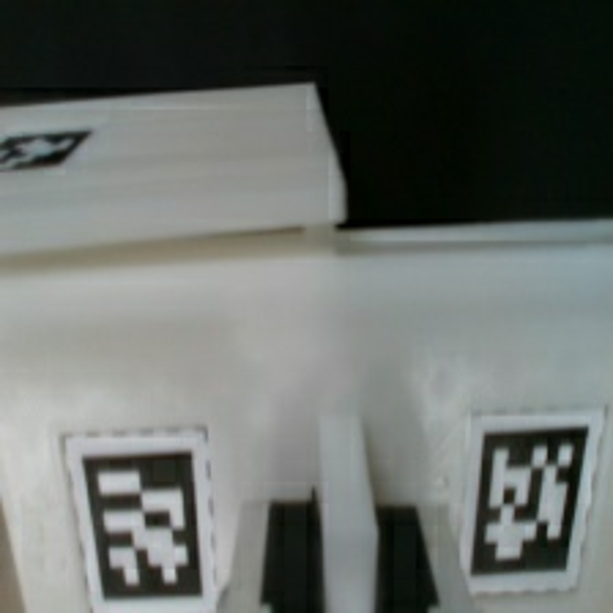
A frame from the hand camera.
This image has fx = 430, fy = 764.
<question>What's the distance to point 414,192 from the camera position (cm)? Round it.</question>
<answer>Somewhere near 13 cm.</answer>
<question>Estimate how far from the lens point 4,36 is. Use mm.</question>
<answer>Somewhere near 112 mm.</answer>
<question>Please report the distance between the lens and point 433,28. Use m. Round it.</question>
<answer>I'd estimate 0.12 m.</answer>
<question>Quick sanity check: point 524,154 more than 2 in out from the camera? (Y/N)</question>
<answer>Y</answer>
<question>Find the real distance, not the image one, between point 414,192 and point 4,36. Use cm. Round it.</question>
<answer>Roughly 11 cm.</answer>
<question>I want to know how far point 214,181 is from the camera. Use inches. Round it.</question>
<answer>I'd estimate 3 in.</answer>
